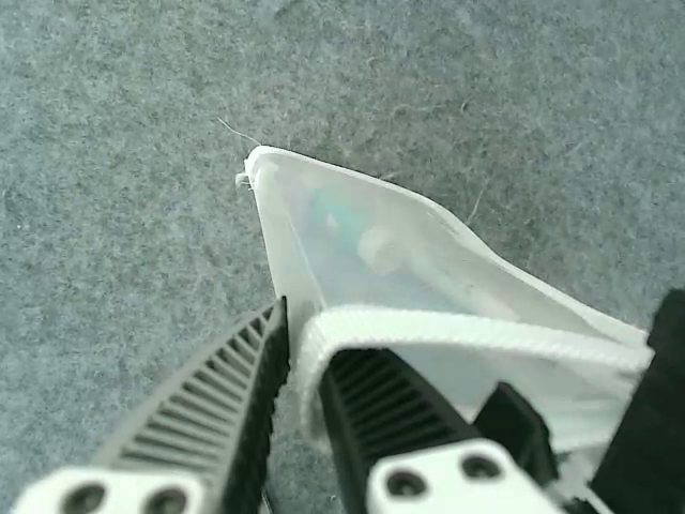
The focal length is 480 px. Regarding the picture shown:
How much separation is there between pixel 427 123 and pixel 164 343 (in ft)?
0.65

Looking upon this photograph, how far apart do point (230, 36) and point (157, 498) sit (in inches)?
10.24

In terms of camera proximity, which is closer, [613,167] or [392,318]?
[392,318]

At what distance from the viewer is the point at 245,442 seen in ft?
0.29

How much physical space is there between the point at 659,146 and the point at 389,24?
191 mm

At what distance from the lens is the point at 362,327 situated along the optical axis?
106mm

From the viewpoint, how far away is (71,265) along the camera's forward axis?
0.859 feet

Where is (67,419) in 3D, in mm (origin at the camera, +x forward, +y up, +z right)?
(265, -86, -149)

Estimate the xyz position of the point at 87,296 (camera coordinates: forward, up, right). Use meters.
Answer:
(0.264, -0.019, -0.138)

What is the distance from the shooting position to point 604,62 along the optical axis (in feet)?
1.00

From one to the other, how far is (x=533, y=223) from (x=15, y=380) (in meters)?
0.31

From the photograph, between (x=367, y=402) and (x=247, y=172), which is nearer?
(x=367, y=402)

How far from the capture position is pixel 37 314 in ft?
0.85

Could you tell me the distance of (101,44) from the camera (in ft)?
0.86

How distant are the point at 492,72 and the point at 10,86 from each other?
27.1cm

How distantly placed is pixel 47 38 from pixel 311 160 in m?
0.15

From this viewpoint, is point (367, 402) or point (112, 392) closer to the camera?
point (367, 402)

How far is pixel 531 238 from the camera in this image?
0.30 m

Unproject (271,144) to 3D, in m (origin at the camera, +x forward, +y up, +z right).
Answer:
(0.276, 0.067, -0.040)

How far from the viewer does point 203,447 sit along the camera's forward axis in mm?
83

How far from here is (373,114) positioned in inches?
11.20
